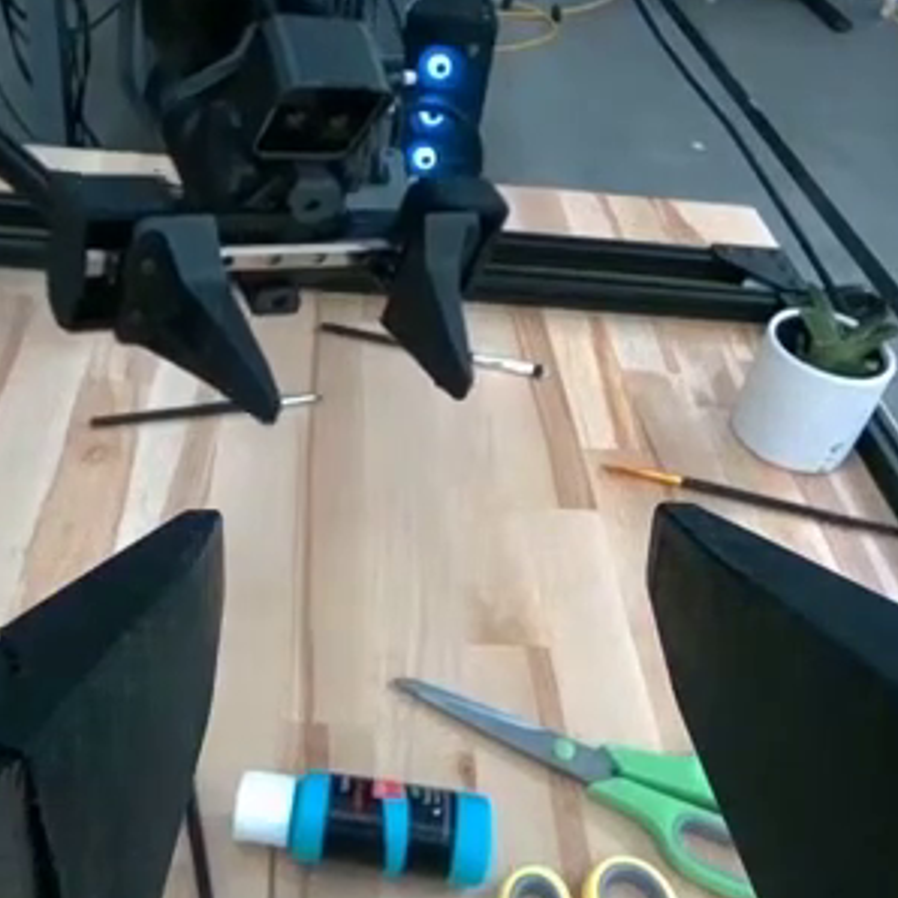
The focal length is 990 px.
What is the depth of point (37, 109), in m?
1.88
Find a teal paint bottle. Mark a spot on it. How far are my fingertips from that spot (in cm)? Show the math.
Where the fingertips would meet: at (463, 562), depth ≈ 10.9 cm
Teal paint bottle: at (402, 827), depth ≈ 36.8 cm
Ahead = object depth - fingertip depth = 36.8 - 10.9 = 25.9 cm
Right of the fingertips ≈ 0.2 cm
Down from the fingertips ≈ 14.4 cm
Straight-line distance = √(ahead² + right² + down²) = √(25.9² + 0.2² + 14.4²) = 29.6 cm
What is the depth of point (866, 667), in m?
0.07
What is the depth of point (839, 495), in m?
0.59
